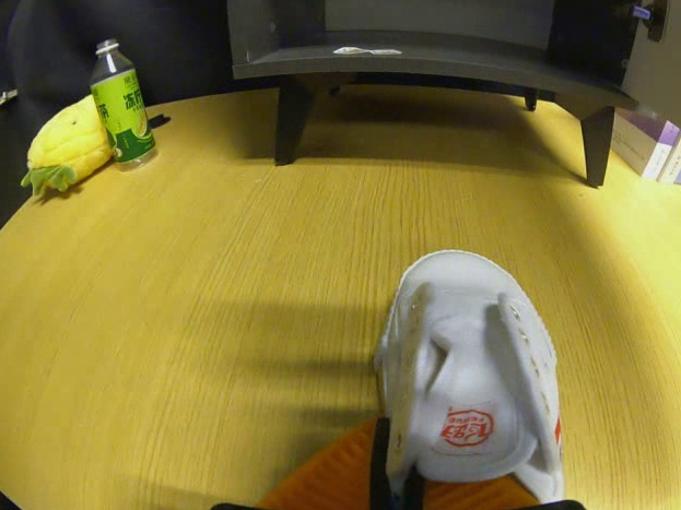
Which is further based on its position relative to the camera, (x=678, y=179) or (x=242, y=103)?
(x=242, y=103)

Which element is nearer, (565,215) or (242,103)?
(565,215)

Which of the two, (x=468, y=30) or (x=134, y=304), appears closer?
(x=134, y=304)

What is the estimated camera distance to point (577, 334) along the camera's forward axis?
181 mm

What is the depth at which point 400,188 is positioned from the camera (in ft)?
0.99

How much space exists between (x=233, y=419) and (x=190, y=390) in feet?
0.11

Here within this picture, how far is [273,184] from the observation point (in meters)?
0.32

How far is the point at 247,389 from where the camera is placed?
18.2cm

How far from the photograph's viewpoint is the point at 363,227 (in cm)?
26.8

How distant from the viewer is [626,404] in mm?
140

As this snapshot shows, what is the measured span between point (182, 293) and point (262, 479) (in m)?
0.15

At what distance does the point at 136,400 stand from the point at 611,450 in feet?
0.92

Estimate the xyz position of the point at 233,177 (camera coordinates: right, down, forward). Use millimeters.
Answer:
(-108, -88, 341)

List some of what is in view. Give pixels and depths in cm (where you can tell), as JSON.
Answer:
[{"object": "yellow plush toy", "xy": [67, 150]}, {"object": "bottom shelf", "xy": [458, 59], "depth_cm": 23.9}, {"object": "cabinet door", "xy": [641, 15]}, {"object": "green bottle", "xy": [120, 105]}, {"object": "wooden table", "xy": [152, 305], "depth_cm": 23.3}, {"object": "white shoe", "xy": [472, 376]}]

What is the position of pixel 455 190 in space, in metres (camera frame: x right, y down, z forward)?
(0.097, -0.065, 0.293)

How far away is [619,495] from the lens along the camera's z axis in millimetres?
101

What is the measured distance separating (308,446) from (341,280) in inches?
4.72

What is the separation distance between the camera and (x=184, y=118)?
502 mm
